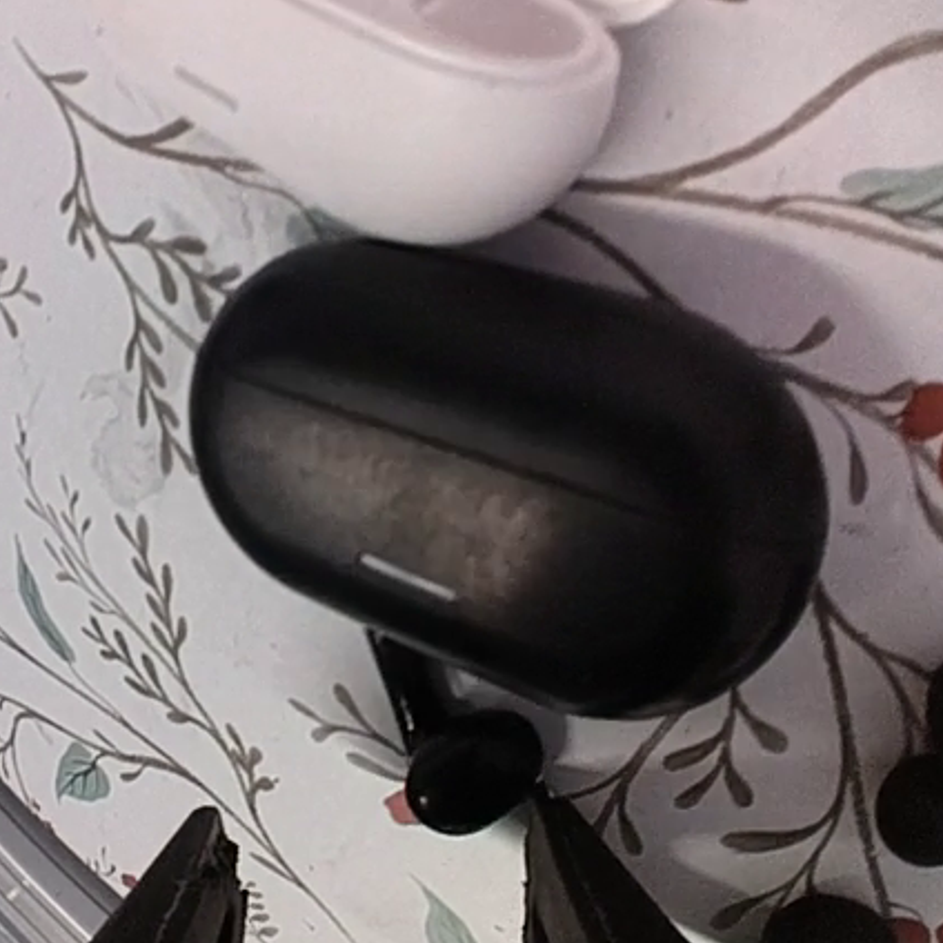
Answer with one object name: which is farther from the gripper's fingertips, the closed black case at <512, 474> or the open white case at <388, 54>?
The open white case
Can you tell whether the tiny black earbud is farther from the camera or closer to it than the open white case at <388, 54>?
Farther
Should the tiny black earbud be moved right in order to line up with the stationary gripper? Return a boolean.
False
To reach the closed black case at <512, 474>, which vertical direction in the picture must the tiny black earbud travel?
Up
